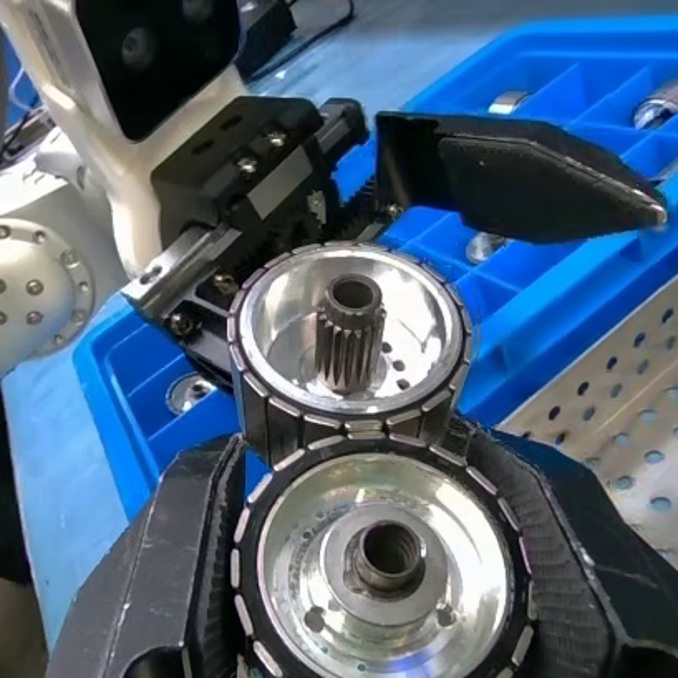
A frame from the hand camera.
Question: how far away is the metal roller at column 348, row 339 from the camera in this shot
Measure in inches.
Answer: 3.6 inches

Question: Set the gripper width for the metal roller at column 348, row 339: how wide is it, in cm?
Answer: 3.5 centimetres

